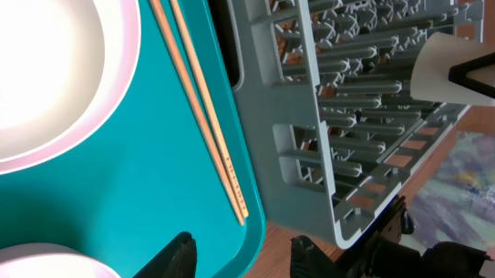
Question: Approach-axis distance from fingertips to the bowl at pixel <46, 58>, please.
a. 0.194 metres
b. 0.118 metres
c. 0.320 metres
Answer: b

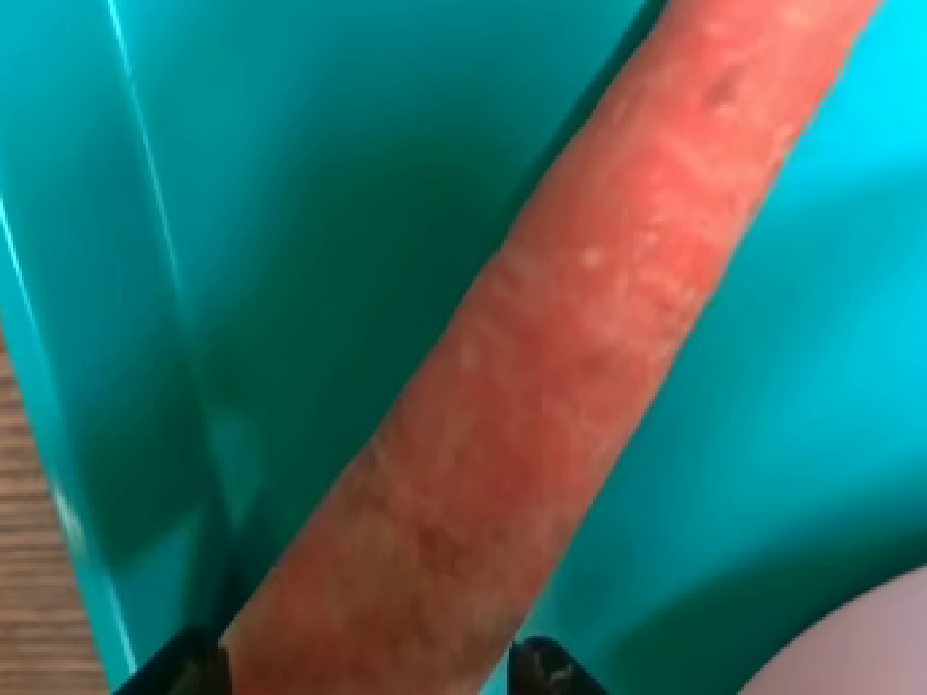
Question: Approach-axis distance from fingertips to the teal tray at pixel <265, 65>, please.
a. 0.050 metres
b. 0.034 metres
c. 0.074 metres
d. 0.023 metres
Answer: b

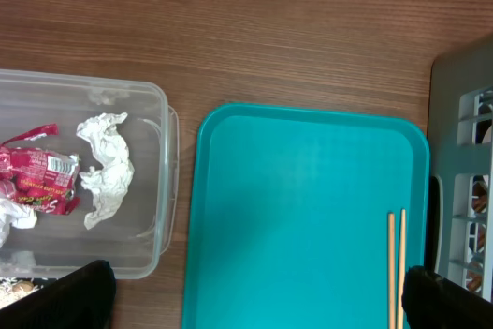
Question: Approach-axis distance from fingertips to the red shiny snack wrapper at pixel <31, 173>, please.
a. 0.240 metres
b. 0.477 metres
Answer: a

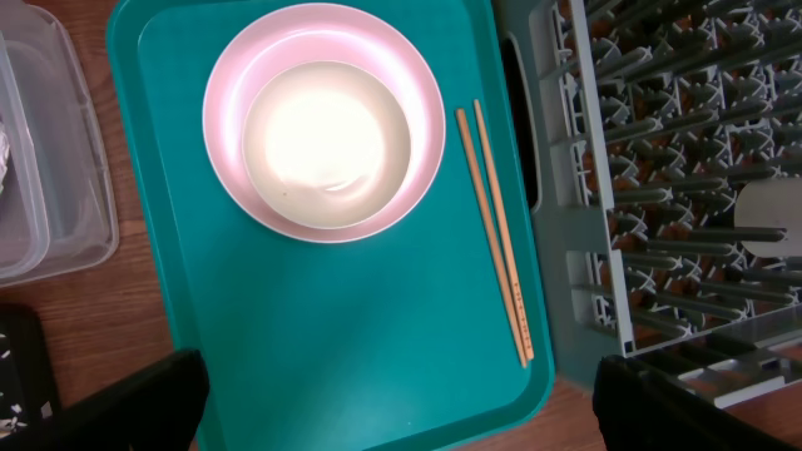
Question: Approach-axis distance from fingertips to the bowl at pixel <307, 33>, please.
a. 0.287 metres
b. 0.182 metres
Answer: a

